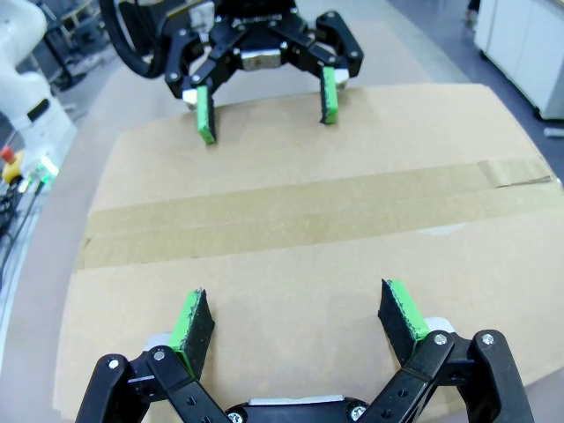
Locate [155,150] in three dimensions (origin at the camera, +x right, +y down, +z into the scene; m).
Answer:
(-0.097, -0.049, 0.228)

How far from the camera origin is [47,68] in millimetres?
2382

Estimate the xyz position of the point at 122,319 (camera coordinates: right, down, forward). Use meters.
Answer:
(-0.084, 0.054, 0.149)

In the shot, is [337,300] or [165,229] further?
[165,229]

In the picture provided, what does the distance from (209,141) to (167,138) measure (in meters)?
0.039

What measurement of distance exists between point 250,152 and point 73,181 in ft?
1.085

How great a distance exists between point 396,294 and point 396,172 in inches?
3.85

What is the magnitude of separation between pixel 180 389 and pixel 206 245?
10.1 cm

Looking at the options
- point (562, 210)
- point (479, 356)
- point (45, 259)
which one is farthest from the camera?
point (45, 259)

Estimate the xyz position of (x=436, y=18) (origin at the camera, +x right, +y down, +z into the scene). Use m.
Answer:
(1.454, -1.873, 2.425)

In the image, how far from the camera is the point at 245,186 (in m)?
0.198

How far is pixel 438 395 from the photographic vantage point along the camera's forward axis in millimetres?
114

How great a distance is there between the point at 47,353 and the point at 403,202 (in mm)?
359

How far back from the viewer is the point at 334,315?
0.465 feet

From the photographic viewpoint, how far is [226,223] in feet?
0.592

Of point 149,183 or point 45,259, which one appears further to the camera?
point 45,259

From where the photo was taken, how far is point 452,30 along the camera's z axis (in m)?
2.277

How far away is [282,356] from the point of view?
0.133 meters

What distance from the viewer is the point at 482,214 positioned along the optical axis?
0.164 meters

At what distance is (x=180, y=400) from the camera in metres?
0.073

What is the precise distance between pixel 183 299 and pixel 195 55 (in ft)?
0.651

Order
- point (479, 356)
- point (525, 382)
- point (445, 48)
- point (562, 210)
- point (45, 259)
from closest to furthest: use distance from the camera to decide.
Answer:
point (479, 356), point (525, 382), point (562, 210), point (45, 259), point (445, 48)

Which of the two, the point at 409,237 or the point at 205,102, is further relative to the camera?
the point at 205,102
